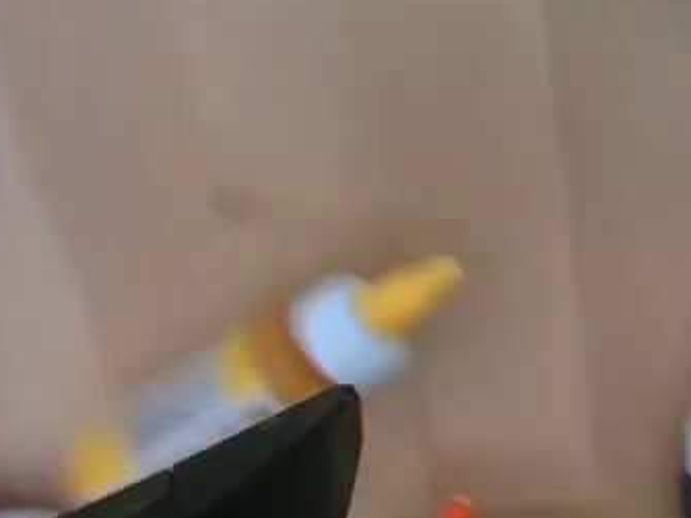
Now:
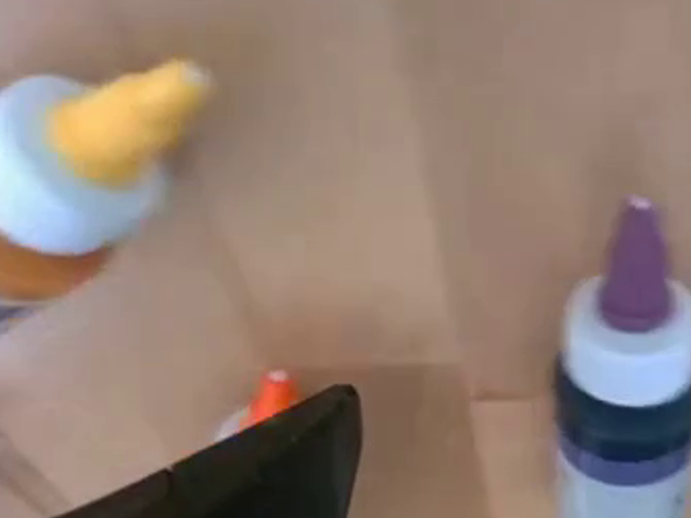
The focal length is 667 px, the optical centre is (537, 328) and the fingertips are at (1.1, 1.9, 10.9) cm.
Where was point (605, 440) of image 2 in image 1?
out of view
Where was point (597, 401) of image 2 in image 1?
out of view
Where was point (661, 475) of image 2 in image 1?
out of view
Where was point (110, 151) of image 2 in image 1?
[400, 314]
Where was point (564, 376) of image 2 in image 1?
[690, 478]
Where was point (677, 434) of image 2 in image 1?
out of view
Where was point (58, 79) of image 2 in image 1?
[357, 277]
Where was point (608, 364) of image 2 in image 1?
out of view
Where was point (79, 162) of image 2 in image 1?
[377, 321]
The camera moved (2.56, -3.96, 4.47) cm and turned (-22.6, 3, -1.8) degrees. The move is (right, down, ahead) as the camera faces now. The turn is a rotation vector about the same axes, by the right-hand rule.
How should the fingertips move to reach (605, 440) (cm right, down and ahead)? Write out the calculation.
Match in image 1: out of view, so can't triangulate
Depth ≈ 13.6 cm
Right of the camera = (x - centre x) * depth / focal length = (605 - 537) * 13.6 / 667 = 1.4 cm
Down from the camera = (y - centre y) * depth / focal length = (440 - 328) * 13.6 / 667 = 2.3 cm
From the fingertips = (right, down, depth) - fingertips = (1.4, 2.3, 13.6) - (1.1, 1.9, 10.9) = (0.3, 0.4, 2.7) cm
Would closing now pinch that exact spot? no
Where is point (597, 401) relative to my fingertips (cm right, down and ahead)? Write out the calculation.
Match in image 1: out of view, so can't triangulate
Depth ≈ 13.3 cm
Right of the camera = (x - centre x) * depth / focal length = (597 - 537) * 13.3 / 667 = 1.2 cm
Down from the camera = (y - centre y) * depth / focal length = (401 - 328) * 13.3 / 667 = 1.5 cm
From the fingertips = (right, down, depth) - fingertips = (1.2, 1.5, 13.3) - (1.1, 1.9, 10.9) = (0.1, -0.4, 2.4) cm
Would closing now pinch that exact spot? no
